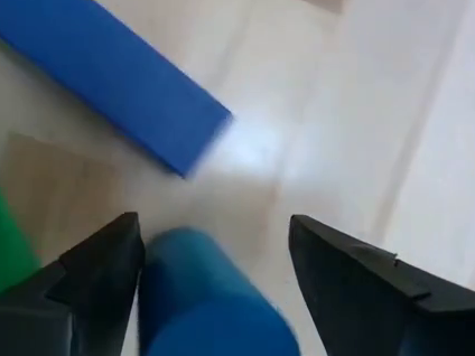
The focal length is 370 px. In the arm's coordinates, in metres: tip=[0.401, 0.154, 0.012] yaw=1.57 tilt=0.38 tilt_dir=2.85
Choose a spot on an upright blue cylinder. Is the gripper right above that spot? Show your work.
Upright blue cylinder: pixel (205, 310)
Going straight down, the gripper lands at: (211, 221)
Gap right in the image ≈ -0.013 m
Gap up in the image ≈ -0.007 m
Image right, in the arm's axes = (cos(yaw), sin(yaw)) = (cos(1.57), sin(1.57)) = (0.001, 1.000)
Image up, in the arm's axes = (-sin(yaw), cos(yaw)) = (-1.000, 0.001)
Move = gap right · image right + gap up · image up = -0.013 · (0.001, 1.000) + (-0.007) · (-1.000, 0.001) = (0.007, -0.013) m
Target = tip + move = (0.401, 0.154) + (0.007, -0.013) = (0.408, 0.141) m
Length of the move = √(0.007² + (-0.013)²) = 0.015 m
Lined up (within 0.02 m)? 0.015 < 0.02, so yes
